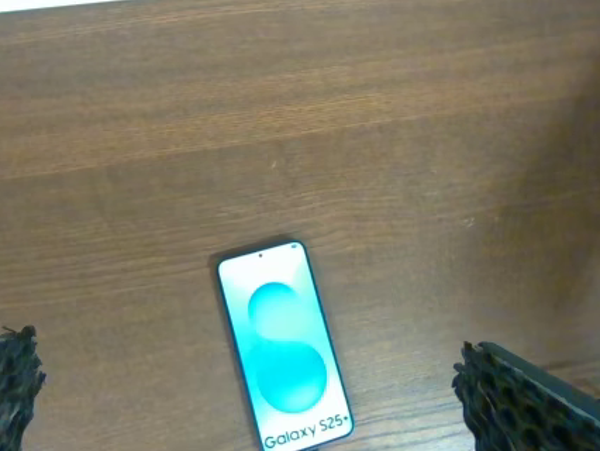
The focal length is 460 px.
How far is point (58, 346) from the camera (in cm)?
35.1
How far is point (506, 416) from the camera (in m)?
0.083
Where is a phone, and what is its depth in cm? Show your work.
Position in the image: (273, 306)
Opposite edges: (239, 361), (328, 336)
Apparent span = √((328 − 239)² + (361 − 336)²) = 92 px
Physical span ≈ 7.4 cm
Depth = focal length × physical span ÷ apparent span = 460 × 7.4 ÷ 92 = 37.0 cm
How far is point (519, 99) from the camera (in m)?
0.439
